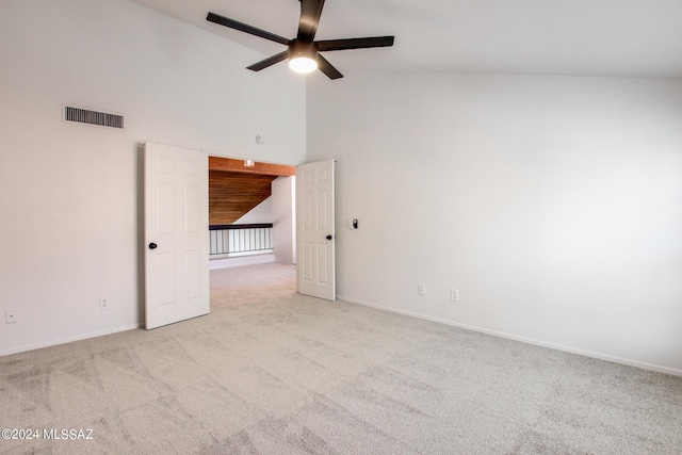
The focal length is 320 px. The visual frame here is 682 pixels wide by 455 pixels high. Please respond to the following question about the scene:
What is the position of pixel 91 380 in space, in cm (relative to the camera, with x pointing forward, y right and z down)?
(245, -192, 118)

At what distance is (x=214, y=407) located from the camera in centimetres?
212

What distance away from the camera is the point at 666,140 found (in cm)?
260

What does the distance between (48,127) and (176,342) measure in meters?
2.41

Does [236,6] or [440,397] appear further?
[236,6]

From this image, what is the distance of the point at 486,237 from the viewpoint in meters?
3.45

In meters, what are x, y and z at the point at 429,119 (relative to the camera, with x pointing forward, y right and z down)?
(3.81, 1.06, -1.28)

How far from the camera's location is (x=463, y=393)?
7.55 feet

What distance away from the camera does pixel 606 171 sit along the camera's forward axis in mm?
2816

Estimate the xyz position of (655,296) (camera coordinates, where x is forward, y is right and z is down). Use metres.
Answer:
(2.67, 2.63, 0.58)

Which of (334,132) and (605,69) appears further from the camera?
(334,132)

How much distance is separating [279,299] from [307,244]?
946 mm

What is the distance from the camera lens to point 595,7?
190 centimetres

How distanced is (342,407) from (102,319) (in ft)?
9.36

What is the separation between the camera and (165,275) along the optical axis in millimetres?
3717

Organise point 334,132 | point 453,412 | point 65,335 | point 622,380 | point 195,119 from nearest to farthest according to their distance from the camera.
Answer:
point 453,412 < point 622,380 < point 65,335 < point 195,119 < point 334,132

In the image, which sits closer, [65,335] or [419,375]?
[419,375]

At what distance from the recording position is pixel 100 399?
221cm

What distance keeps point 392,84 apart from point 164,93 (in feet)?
9.11

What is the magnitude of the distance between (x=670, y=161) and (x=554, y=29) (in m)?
1.50

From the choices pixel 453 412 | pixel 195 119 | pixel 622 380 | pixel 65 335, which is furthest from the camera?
pixel 195 119

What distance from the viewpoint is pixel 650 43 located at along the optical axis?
211 cm

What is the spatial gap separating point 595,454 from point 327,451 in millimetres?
1449
